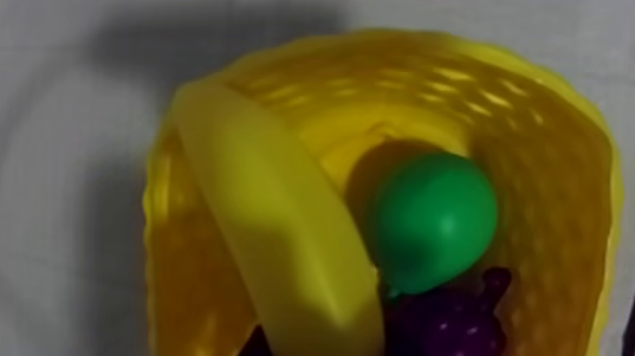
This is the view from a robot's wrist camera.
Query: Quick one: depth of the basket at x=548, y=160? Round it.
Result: 18 cm
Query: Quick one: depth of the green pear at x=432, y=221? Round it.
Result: 21 cm
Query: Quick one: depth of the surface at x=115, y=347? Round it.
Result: 30 cm
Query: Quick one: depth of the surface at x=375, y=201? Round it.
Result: 23 cm
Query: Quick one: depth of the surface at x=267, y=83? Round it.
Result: 18 cm
